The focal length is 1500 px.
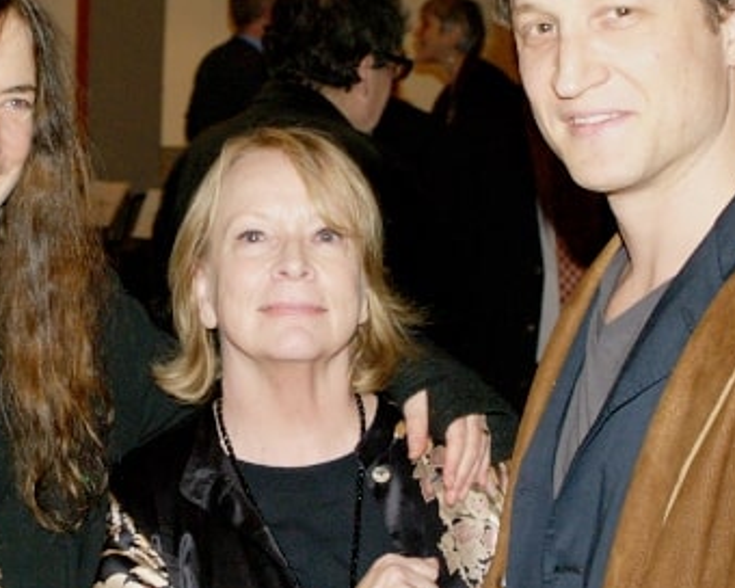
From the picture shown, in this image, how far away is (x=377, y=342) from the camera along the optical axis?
2.25 metres

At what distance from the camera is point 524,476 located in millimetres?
1781

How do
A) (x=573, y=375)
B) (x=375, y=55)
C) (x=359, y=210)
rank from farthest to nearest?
1. (x=375, y=55)
2. (x=359, y=210)
3. (x=573, y=375)

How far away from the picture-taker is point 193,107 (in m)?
7.80

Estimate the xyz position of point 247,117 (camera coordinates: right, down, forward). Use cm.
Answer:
(-32, -47, 397)

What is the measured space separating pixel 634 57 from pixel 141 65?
10.5m

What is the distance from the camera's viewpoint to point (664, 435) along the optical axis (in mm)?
1484

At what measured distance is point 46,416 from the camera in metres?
2.06

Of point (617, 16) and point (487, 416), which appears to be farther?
point (487, 416)

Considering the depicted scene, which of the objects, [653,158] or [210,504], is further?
[210,504]

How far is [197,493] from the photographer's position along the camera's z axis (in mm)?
2030

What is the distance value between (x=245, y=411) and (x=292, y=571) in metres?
0.25

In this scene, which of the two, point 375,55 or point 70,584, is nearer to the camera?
point 70,584

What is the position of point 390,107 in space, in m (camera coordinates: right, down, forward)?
(0.08, -0.65, 5.19)

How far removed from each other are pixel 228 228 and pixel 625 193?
2.24ft

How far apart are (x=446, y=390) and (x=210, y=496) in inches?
15.5

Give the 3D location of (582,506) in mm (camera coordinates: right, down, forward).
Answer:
(231, 230, 1622)

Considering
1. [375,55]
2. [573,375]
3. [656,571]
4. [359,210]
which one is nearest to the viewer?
[656,571]

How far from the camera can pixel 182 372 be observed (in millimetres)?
2239

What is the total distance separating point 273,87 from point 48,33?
2.04 m

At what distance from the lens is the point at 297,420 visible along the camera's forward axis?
2.12 meters

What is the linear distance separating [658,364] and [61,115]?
1087 millimetres

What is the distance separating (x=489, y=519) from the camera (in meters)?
2.08
